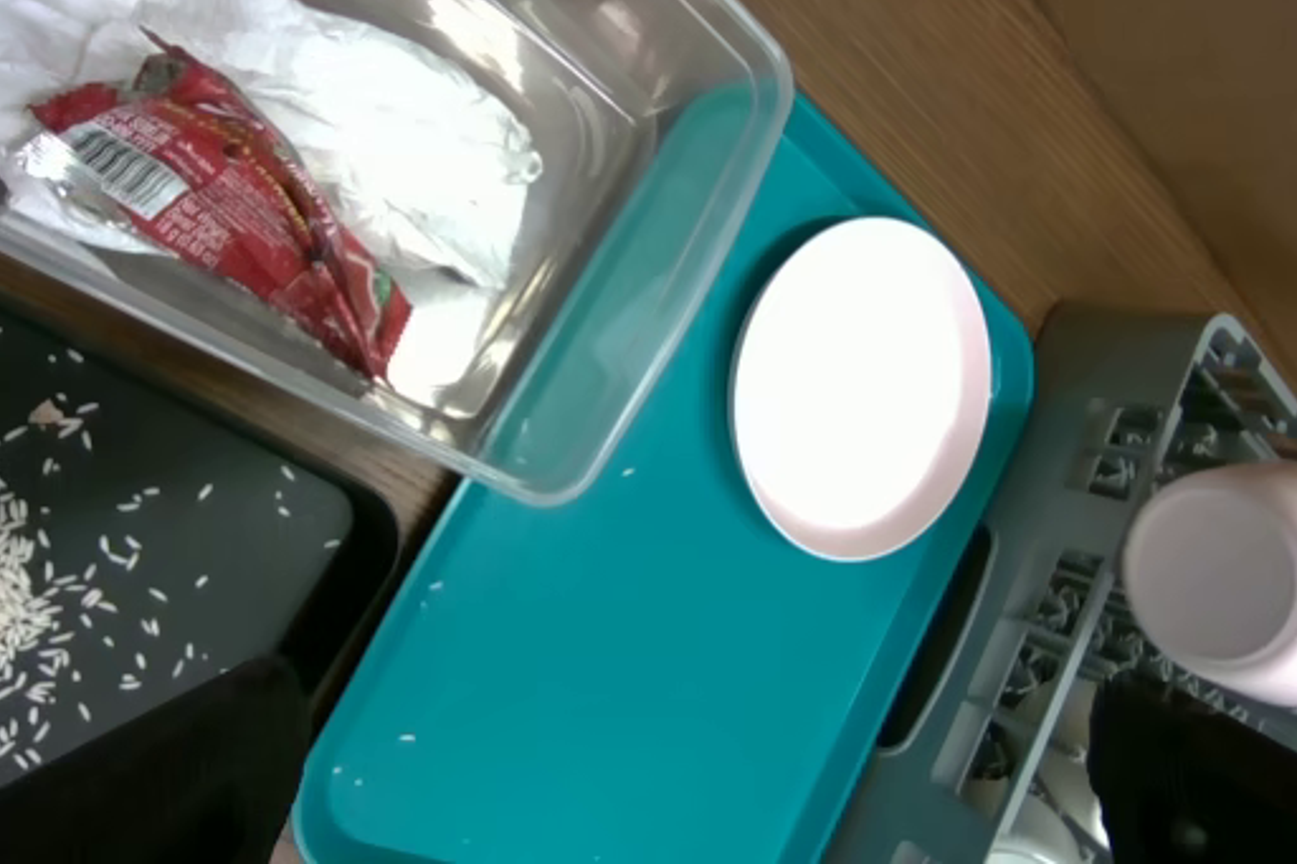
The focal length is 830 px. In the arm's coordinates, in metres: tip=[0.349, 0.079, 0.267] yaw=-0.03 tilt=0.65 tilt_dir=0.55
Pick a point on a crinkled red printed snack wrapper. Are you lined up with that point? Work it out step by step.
Crinkled red printed snack wrapper: at (160, 150)
Spot straight below the gripper: (330, 420)
Gap right in the picture ≈ -0.052 m
Gap up in the picture ≈ 0.090 m
Picture right, in the arm's axes = (cos(yaw), sin(yaw)) = (cos(-0.03), sin(-0.03)) = (1.000, -0.030)
Picture up, in the arm's axes = (-sin(yaw), cos(yaw)) = (0.030, 1.000)
Move = gap right × picture right + gap up × picture up = -0.052 × (1.000, -0.030) + 0.090 × (0.030, 1.000) = (-0.049, 0.092) m
Target = tip + move = (0.349, 0.079) + (-0.049, 0.092) = (0.300, 0.171) m
Distance to move = √((-0.049)² + 0.092²) = 0.104 m
Lined up (within 0.02 m)? 0.104 ≥ 0.02, so no
